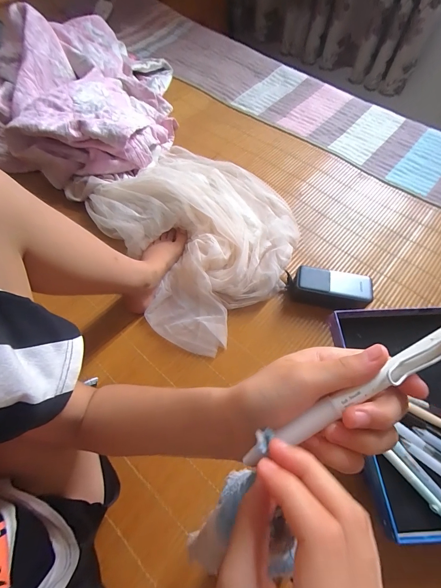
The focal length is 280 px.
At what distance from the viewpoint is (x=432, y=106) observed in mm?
1321

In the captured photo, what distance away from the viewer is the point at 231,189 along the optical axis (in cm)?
62.7

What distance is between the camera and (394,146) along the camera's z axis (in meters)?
0.752

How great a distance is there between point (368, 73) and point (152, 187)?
49.18 inches

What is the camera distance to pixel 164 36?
1.140 metres

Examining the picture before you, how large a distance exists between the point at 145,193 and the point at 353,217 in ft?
1.491

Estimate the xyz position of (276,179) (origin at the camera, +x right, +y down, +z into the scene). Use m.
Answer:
(0.136, -0.279, 0.690)

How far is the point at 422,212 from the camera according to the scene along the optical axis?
63.4 cm

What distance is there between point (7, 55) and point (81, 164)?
506mm

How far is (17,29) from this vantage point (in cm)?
80.6

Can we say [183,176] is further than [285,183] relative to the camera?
No

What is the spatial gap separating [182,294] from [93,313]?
6.59 inches

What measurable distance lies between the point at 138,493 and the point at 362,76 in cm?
166.9

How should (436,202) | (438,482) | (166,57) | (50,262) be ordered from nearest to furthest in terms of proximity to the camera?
(50,262) → (438,482) → (436,202) → (166,57)

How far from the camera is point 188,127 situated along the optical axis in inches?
33.64

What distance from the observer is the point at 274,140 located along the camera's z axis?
77.0 centimetres

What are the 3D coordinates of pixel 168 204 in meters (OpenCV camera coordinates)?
(-0.104, -0.178, 0.567)

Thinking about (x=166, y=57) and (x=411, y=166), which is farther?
(x=166, y=57)

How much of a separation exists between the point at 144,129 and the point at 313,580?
794mm

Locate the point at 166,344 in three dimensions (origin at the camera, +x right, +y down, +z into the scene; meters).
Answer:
(-0.091, 0.085, 0.480)

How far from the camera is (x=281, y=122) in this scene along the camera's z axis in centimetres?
80.7

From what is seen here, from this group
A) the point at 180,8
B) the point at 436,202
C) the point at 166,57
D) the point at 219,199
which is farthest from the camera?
the point at 180,8

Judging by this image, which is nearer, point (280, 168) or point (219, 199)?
point (219, 199)
